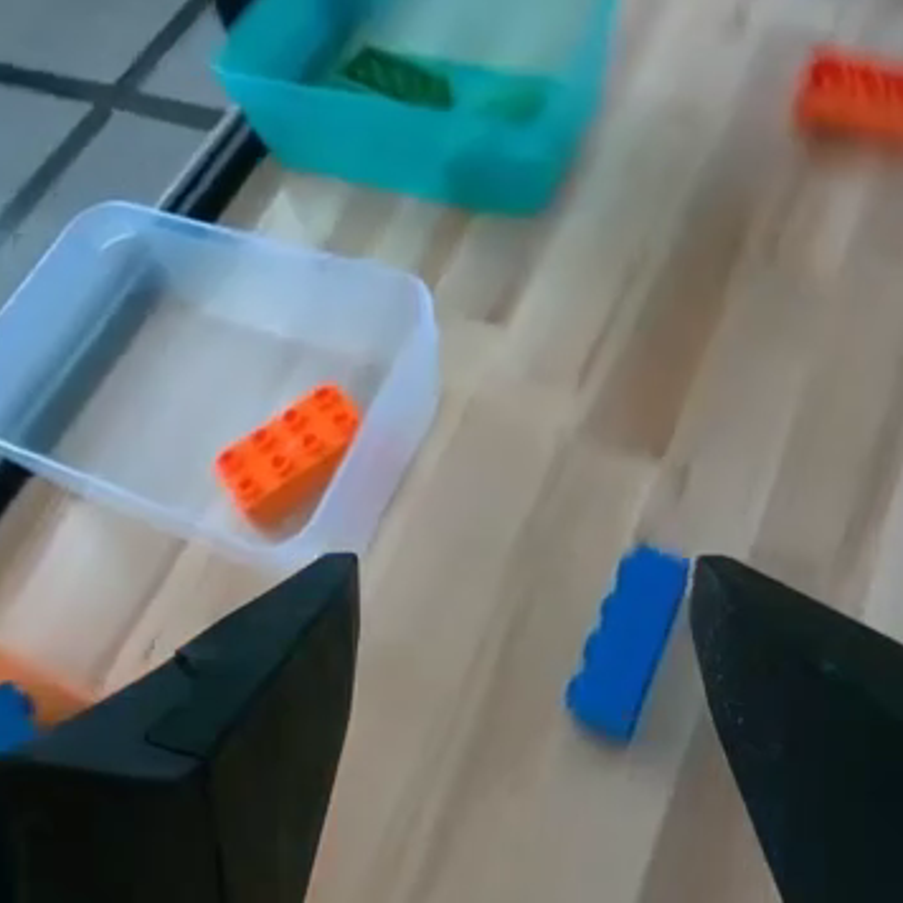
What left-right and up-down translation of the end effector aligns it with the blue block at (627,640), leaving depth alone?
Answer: 45 millimetres to the right, 100 millimetres down.
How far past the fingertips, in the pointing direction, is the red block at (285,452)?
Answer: 233 millimetres.
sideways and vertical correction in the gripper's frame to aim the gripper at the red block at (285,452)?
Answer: 88 millimetres to the left, 64 millimetres down.
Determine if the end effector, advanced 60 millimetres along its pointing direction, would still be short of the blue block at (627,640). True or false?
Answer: True.
